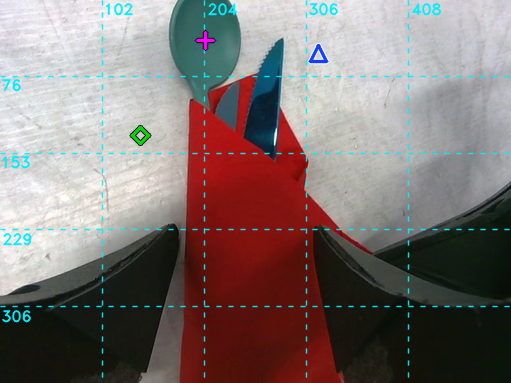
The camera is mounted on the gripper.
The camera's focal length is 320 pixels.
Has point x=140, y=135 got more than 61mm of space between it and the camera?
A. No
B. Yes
B
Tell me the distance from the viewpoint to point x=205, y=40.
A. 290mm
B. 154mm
B
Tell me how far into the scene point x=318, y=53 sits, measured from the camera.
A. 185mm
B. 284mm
A
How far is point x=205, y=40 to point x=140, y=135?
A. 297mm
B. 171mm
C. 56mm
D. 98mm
C
